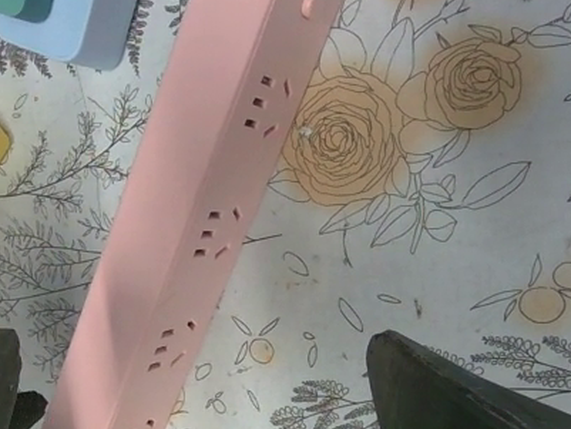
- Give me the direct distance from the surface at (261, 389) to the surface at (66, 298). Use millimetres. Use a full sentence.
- In the real scene, the surface at (261, 389) and the surface at (66, 298) are separated by 93 millimeters, point to point.
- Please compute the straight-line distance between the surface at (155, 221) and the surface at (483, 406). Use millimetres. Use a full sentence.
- Measured point to point, the surface at (155, 221) and the surface at (483, 406) are 114 millimeters apart.
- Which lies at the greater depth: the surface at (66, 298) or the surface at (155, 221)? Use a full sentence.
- Of the surface at (66, 298) and the surface at (155, 221), the one farther from the camera is the surface at (66, 298).
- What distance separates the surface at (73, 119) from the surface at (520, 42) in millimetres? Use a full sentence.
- The surface at (73, 119) and the surface at (520, 42) sit about 161 millimeters from each other.
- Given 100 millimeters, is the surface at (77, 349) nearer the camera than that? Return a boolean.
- False
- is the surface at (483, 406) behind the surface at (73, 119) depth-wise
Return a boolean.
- False
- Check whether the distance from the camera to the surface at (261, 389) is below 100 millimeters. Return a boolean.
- False
